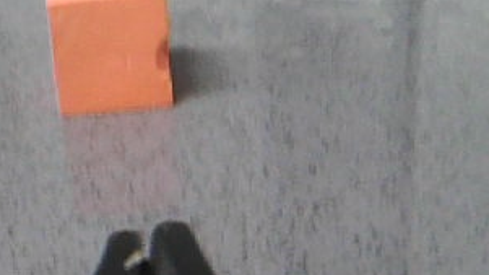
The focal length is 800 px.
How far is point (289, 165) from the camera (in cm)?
35.4
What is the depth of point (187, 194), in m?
0.338
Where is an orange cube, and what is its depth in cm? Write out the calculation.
Position in the image: (109, 34)
Opposite edges: (51, 41), (169, 31)
Apparent size = sqrt((169 - 51)**2 + (41 - 31)**2) = 118 px
Real size ~ 5.9 cm
Distance from the camera = focal length * real size / apparent size = 800 * 5.9 / 118 = 40.0 cm
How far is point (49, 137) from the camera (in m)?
0.396
